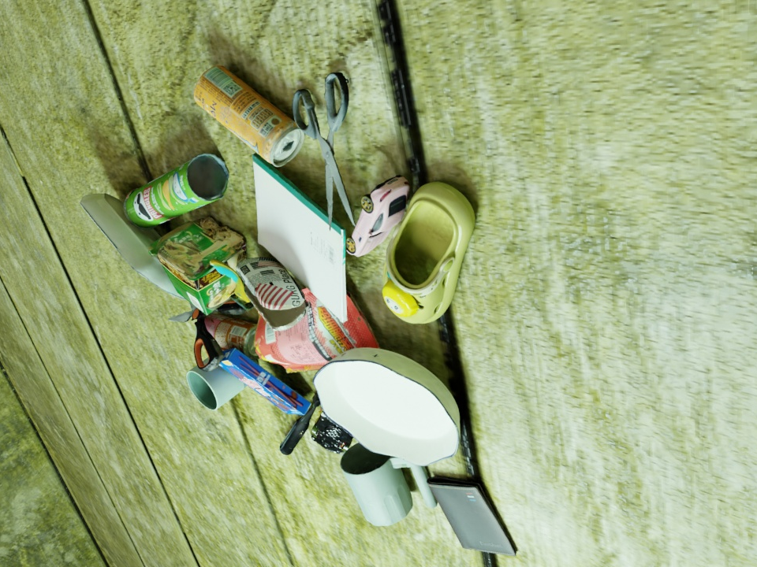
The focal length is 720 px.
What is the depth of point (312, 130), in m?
0.808
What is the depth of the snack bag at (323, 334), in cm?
103.0
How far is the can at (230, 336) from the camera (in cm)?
122.1
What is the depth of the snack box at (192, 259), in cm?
112.1
